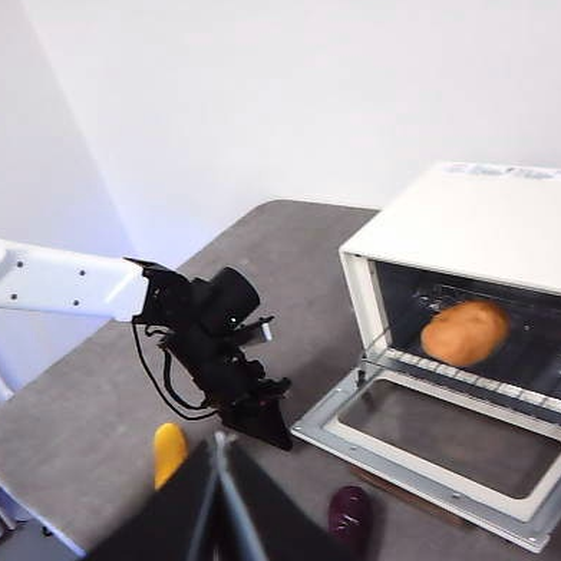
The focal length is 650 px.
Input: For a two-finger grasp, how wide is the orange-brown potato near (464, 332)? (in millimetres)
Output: 63 mm
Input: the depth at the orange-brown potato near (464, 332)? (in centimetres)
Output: 67.7 cm
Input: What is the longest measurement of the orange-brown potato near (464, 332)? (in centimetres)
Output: 9.4 cm
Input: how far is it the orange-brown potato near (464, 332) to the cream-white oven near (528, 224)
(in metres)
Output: 0.124 m
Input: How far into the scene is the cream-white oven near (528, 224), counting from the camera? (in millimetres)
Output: 653 mm
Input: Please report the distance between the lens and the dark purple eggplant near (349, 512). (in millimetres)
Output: 656 mm
